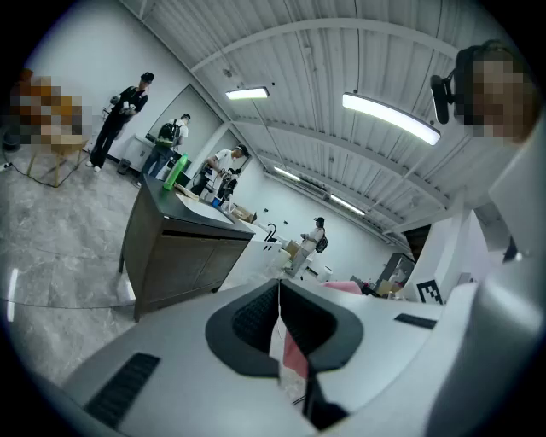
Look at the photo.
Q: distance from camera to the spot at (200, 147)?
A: 325.6 cm from the camera.
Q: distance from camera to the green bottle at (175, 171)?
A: 58.7 cm from the camera.
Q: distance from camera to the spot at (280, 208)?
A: 502.7 cm from the camera.
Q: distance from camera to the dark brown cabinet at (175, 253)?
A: 50.2 cm from the camera.
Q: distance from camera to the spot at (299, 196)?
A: 490.2 cm from the camera.
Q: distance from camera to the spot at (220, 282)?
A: 105.4 cm from the camera.
